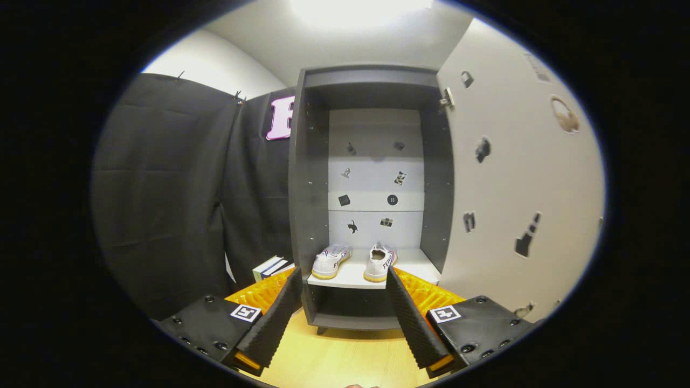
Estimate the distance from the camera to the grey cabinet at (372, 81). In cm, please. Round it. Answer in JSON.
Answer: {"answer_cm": 35}
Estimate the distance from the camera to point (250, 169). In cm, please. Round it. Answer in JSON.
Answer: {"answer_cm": 79}
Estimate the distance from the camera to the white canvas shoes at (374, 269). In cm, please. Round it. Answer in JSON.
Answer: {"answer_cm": 39}
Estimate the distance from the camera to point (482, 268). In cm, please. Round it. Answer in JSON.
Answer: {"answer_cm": 20}
